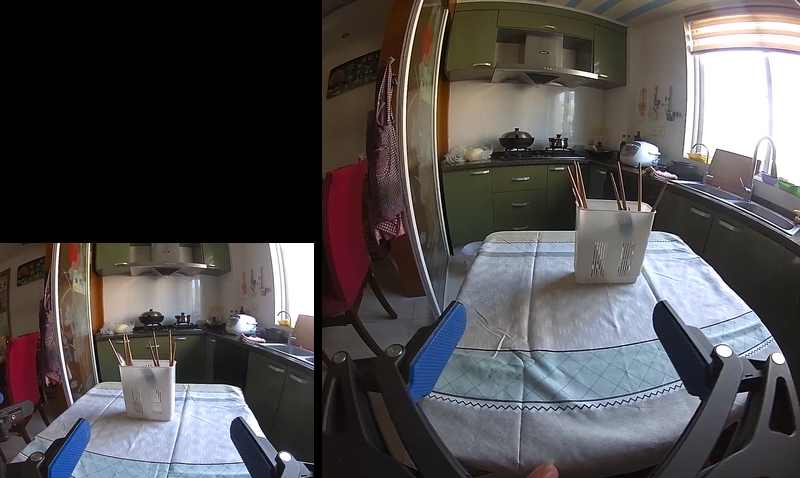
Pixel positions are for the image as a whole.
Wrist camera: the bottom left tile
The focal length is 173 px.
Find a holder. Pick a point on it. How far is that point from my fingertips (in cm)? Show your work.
Where the fingertips would meet: at (159, 420), depth ≈ 12.9 cm
Holder: at (148, 391), depth ≈ 44.0 cm
Forward = object depth − fingertip depth = 44.0 − 12.9 = 31.1 cm
Right of the fingertips ≈ -2.5 cm
Down from the fingertips ≈ 1.1 cm
Total distance = √(forward² + right² + down²) = √(31.1² + (-2.5)² + 1.1²) = 31.2 cm
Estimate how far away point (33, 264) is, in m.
1.79
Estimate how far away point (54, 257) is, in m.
0.76
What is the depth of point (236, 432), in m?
0.10
